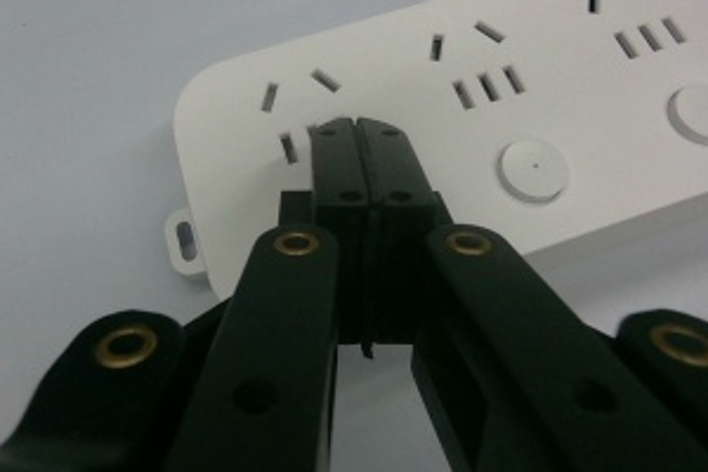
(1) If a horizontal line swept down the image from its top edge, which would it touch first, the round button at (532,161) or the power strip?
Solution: The power strip.
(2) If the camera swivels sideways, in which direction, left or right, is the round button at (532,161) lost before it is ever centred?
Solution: Left.
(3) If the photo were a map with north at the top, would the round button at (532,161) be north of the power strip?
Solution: No.
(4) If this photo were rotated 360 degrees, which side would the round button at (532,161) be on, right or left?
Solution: Right.
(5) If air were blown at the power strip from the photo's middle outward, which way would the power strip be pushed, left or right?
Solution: Right.
